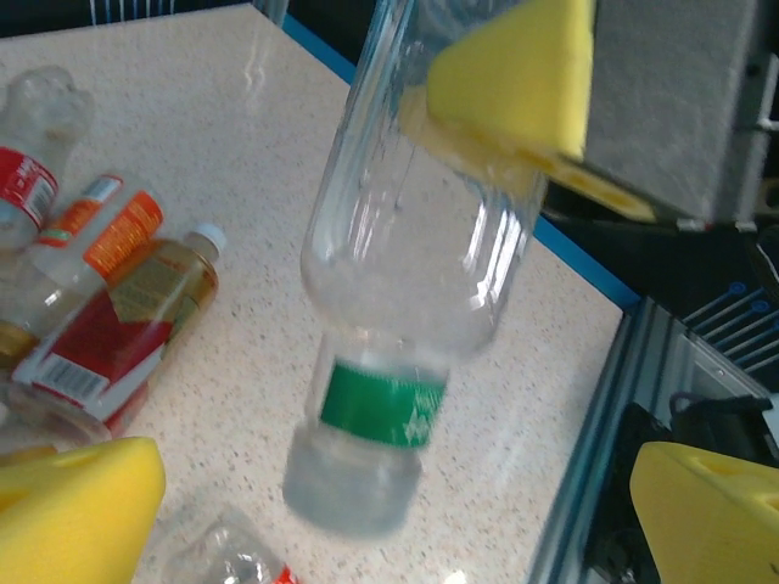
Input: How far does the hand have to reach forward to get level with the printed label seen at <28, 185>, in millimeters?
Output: approx. 262 millimeters
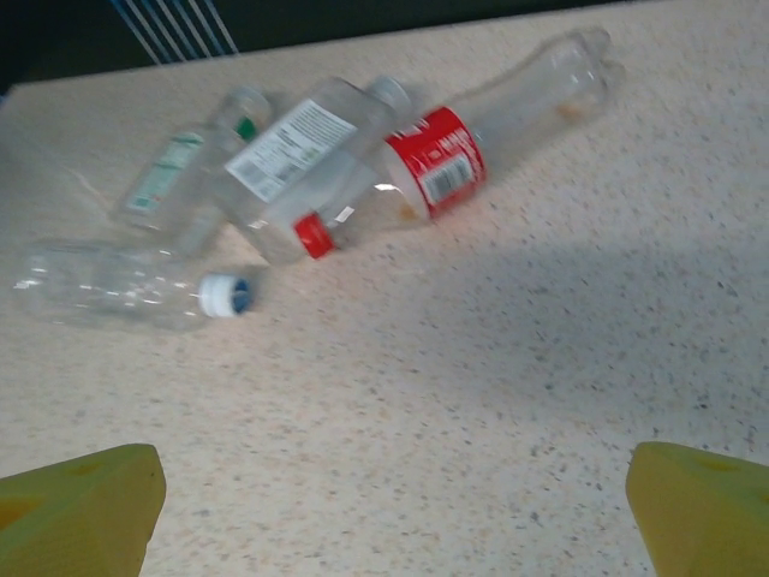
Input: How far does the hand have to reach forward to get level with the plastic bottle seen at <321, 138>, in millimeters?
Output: approx. 283 millimeters
